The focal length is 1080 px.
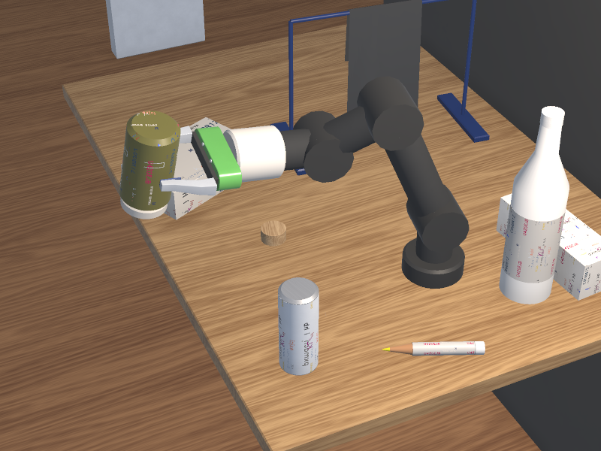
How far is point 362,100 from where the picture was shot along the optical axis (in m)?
1.448

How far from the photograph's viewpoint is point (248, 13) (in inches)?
148.70

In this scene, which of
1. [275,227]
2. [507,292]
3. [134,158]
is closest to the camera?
[134,158]

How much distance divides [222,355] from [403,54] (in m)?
0.655

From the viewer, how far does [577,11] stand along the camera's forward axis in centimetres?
171.0

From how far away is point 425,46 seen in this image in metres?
2.193

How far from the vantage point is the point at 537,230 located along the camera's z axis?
4.885 ft

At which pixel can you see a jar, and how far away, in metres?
(148, 163), 1.360 metres

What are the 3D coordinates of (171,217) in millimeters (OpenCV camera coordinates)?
(-208, -13, 1740)

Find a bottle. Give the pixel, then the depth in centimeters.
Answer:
[536, 217], 147.7 centimeters

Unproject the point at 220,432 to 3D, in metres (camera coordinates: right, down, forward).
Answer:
(-0.165, 0.426, 2.220)

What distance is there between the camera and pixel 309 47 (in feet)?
7.240

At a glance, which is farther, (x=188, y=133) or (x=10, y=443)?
(x=10, y=443)

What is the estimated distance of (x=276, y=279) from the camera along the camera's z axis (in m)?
1.614

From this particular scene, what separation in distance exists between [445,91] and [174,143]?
0.845 m

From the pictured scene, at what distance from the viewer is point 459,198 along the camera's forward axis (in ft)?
5.842

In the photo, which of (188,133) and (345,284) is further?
(345,284)

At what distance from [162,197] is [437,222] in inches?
15.45

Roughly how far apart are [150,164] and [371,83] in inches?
12.52
